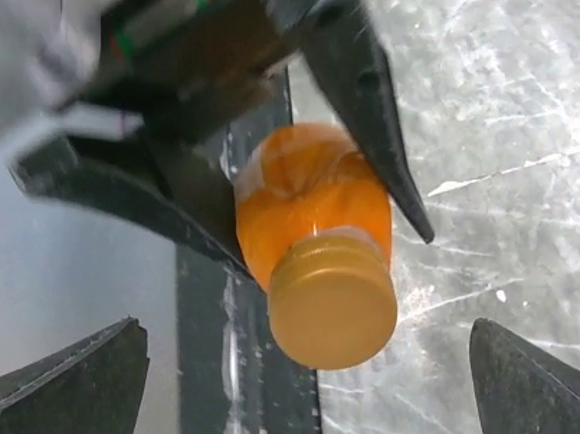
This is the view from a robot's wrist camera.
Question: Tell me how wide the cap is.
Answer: around 38 mm

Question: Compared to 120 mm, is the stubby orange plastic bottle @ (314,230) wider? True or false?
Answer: false

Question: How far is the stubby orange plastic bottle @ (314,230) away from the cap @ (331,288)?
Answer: around 27 mm

